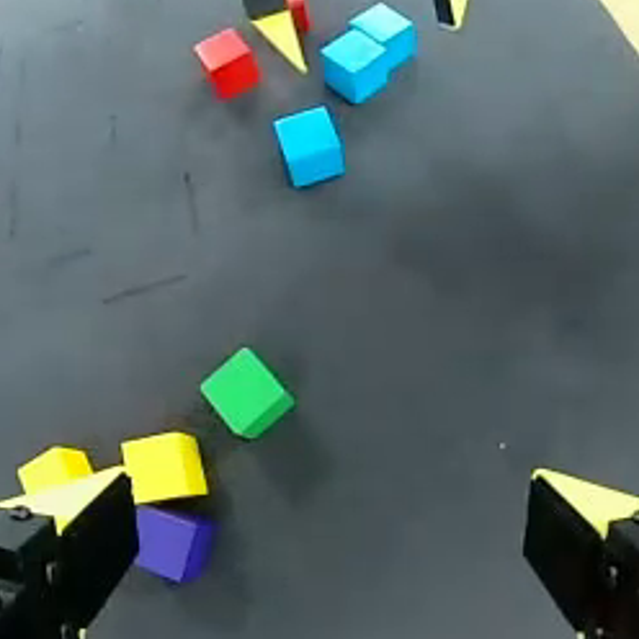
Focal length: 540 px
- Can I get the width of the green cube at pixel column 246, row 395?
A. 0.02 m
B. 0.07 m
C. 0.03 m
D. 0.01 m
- C.
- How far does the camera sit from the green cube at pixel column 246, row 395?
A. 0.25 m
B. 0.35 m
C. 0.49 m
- A.
